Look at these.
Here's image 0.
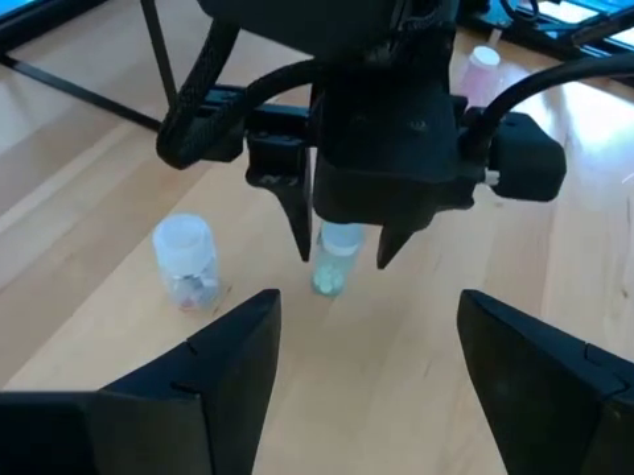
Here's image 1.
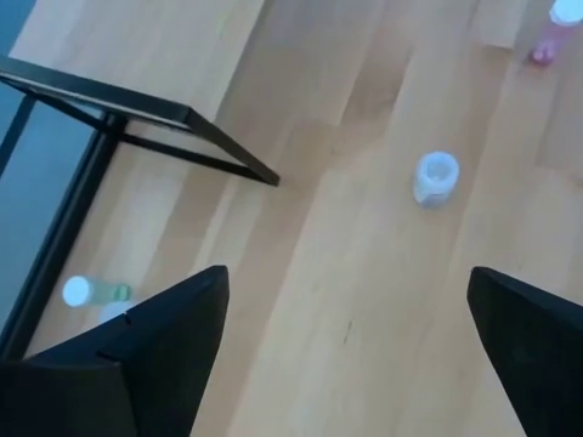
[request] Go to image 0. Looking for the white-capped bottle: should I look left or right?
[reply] left
